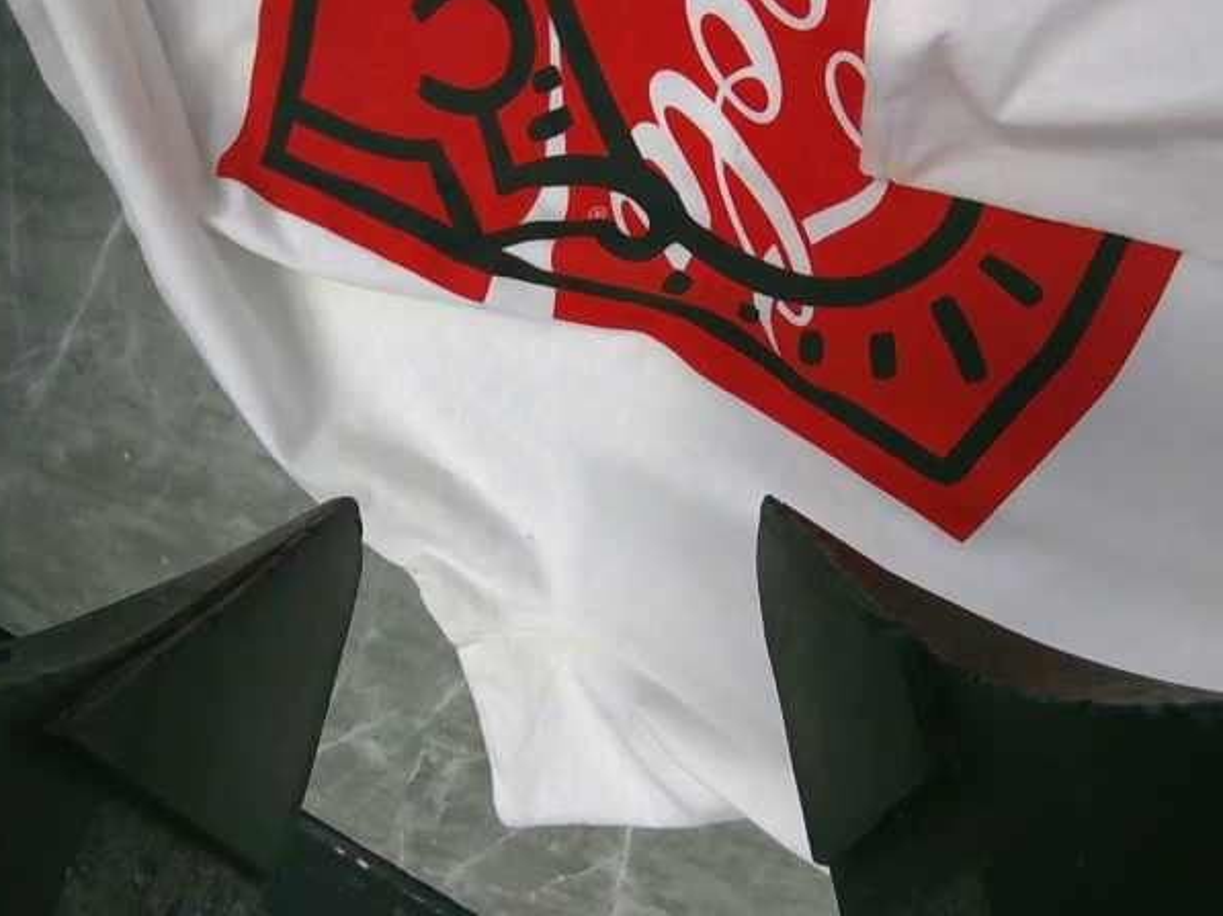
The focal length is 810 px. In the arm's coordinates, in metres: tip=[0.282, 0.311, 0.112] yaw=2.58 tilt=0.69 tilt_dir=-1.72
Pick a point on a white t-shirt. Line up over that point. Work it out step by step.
White t-shirt: pixel (560, 398)
Going straight down, the gripper lands at: (669, 406)
Error right in the image ≈ -0.034 m
Error up in the image ≈ -0.001 m
Image right, in the arm's axes = (cos(yaw), sin(yaw)) = (cos(2.58), sin(2.58)) = (-0.846, 0.533)
Image up, in the arm's axes = (-sin(yaw), cos(yaw)) = (-0.533, -0.846)
Move = error right · image right + error up · image up = -0.034 · (-0.846, 0.533) + (-0.001) · (-0.533, -0.846) = (0.029, -0.017) m
New position = tip + move = (0.282, 0.311) + (0.029, -0.017) = (0.311, 0.294) m
Length of the move = √(0.029² + (-0.017)²) = 0.034 m
Already lined up (within 0.02 m)? 0.034 ≥ 0.02, so no
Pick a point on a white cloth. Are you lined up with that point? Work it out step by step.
White cloth: pixel (1047, 66)
Going straight down, the gripper lands at: (669, 406)
Error right in the image ≈ 0.087 m
Error up in the image ≈ 0.087 m
Image right, in the arm's axes = (cos(yaw), sin(yaw)) = (cos(2.58), sin(2.58)) = (-0.846, 0.533)
Image up, in the arm's axes = (-sin(yaw), cos(yaw)) = (-0.533, -0.846)
Move = error right · image right + error up · image up = 0.087 · (-0.846, 0.533) + 0.087 · (-0.533, -0.846) = (-0.120, -0.027) m
New position = tip + move = (0.282, 0.311) + (-0.120, -0.027) = (0.162, 0.284) m
Length of the move = √((-0.120)² + (-0.027)²) = 0.123 m
Lined up (within 0.02 m)? 0.123 ≥ 0.02, so no
